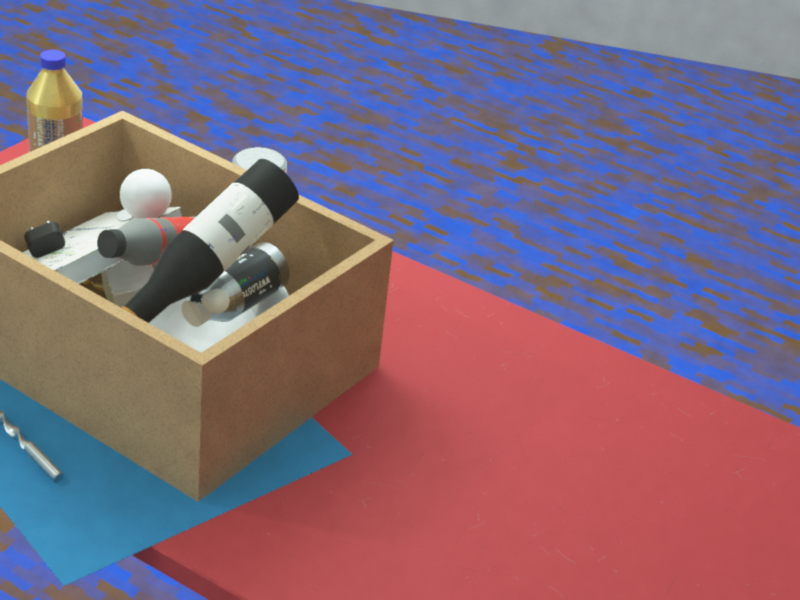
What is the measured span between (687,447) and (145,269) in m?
0.632

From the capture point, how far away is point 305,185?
12.353 feet

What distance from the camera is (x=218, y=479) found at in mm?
1433

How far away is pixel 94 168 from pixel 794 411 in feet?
6.473

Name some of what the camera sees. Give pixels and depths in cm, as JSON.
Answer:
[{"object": "charger", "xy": [44, 239], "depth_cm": 155.8}]

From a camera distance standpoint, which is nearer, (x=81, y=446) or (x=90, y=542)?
(x=90, y=542)

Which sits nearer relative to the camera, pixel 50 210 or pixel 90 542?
pixel 90 542

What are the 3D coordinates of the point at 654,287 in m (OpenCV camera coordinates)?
(0.625, -0.031, 3.532)

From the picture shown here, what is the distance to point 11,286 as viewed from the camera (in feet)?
4.772

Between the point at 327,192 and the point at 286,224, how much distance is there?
2157 mm

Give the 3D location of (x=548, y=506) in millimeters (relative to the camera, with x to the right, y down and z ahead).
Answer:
(151, 210, 1465)

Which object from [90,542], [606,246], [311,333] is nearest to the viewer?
[90,542]

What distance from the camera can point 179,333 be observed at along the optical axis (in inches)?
61.80

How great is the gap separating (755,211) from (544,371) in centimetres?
239.9

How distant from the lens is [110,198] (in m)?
1.732

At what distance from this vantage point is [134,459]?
145.4 centimetres

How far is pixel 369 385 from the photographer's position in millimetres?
1599

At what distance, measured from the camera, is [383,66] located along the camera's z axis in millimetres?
4396
